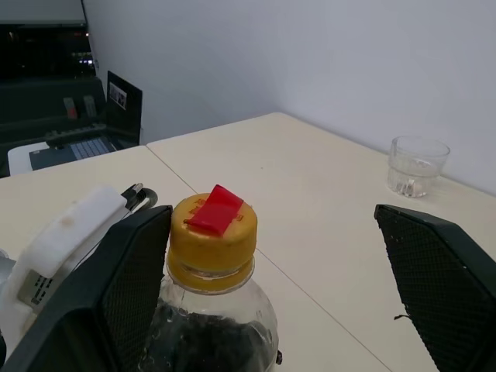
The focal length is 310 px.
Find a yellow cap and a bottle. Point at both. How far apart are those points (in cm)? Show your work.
Yellow cap: at (197, 251), depth: about 8.8 cm
Bottle: at (214, 323), depth: about 9.8 cm
Offset in the image plane: about 2.6 cm
Depth offset = 9.8 - 8.8 = 1.0 cm
Total distance = sqrt(offset in the image plane^2 + depth offset^2) = sqrt(2.6^2 + 1.0^2) = 2.8 cm
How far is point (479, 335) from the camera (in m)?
0.06
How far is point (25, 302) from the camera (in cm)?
9.6
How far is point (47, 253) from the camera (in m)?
0.09
